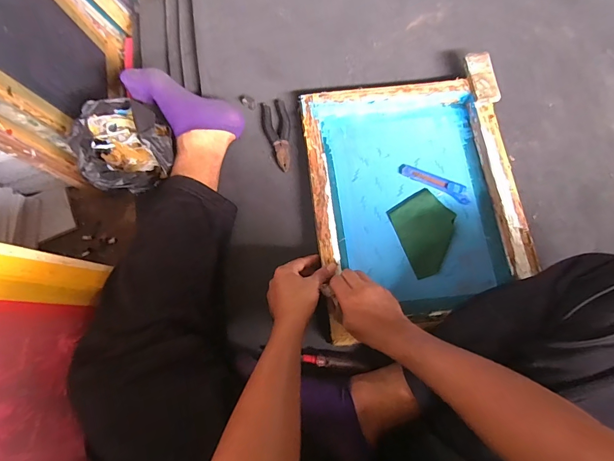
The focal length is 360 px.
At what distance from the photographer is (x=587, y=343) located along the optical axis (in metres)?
0.429

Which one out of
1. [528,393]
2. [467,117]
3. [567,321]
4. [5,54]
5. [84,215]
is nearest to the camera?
[528,393]

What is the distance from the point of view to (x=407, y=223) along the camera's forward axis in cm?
66.2

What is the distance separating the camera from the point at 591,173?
0.681 meters

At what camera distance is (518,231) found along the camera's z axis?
0.619 meters

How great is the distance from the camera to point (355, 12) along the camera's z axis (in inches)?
30.15

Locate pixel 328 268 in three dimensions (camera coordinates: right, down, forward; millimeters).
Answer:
(34, 61, 596)

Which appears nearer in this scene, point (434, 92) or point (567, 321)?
point (567, 321)

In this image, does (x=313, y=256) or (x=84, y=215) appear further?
(x=84, y=215)

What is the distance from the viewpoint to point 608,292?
1.415 feet

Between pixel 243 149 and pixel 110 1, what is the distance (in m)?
0.520

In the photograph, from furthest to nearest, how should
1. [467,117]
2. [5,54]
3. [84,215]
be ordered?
[84,215] > [467,117] > [5,54]

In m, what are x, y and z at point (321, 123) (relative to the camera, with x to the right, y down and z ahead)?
(0.028, -0.208, 0.702)

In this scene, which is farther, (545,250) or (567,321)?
(545,250)

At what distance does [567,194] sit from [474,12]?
0.434 m

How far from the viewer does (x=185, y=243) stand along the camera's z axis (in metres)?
0.587

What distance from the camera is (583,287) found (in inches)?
17.66

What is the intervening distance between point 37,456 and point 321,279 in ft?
1.439

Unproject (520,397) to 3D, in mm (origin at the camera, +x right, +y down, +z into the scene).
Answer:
(217, 169, 380)

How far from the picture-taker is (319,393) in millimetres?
554

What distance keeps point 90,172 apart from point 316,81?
45.7 centimetres

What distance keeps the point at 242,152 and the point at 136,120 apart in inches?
7.54

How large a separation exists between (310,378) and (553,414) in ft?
1.051
